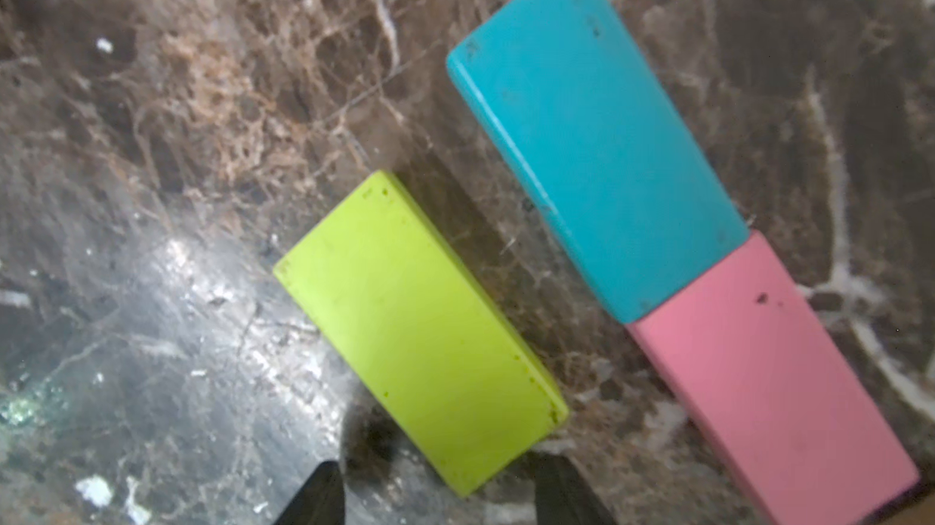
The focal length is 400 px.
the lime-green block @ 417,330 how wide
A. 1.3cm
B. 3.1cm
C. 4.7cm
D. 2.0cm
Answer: B
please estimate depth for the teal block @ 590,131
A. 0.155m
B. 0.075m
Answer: B
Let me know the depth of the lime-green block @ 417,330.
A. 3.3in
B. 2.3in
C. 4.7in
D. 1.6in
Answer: A
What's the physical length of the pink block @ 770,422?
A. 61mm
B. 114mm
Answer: A
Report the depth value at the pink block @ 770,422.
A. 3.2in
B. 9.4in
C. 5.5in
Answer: A
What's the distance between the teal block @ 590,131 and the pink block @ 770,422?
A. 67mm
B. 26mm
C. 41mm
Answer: A
